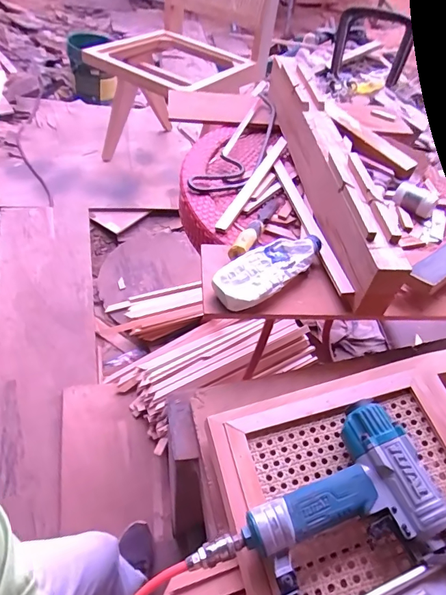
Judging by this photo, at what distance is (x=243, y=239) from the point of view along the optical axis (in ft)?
2.193

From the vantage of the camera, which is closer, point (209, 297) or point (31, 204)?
point (209, 297)

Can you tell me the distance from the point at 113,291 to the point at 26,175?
2.290 feet

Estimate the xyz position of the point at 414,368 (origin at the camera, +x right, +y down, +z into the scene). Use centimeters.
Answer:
(25.9, 9.6, 56.7)

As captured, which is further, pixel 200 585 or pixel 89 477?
pixel 89 477

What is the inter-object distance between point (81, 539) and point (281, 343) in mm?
774

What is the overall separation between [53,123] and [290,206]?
186.8 cm

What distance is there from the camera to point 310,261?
66.4 centimetres

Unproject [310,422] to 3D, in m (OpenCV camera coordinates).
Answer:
(0.113, 0.161, 0.537)

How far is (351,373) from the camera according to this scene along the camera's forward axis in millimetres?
573

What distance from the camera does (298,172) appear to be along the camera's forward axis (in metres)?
0.894

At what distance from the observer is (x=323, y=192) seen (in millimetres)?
747

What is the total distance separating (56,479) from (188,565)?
91.1 cm

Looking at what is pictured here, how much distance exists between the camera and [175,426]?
59.7 cm

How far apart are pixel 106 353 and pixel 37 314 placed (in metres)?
0.272

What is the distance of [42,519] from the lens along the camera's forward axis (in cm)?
111.0

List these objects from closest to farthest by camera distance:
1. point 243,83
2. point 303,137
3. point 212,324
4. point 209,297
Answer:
point 209,297 < point 303,137 < point 212,324 < point 243,83

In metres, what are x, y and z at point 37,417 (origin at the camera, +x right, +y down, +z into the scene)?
(-0.558, 0.362, 1.264)

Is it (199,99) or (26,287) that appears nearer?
(199,99)

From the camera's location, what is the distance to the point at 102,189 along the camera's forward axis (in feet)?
5.887

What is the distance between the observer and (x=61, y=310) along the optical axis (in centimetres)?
145.5

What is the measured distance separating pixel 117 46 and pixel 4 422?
150.3cm

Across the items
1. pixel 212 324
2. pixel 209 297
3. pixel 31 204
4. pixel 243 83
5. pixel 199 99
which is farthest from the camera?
pixel 243 83
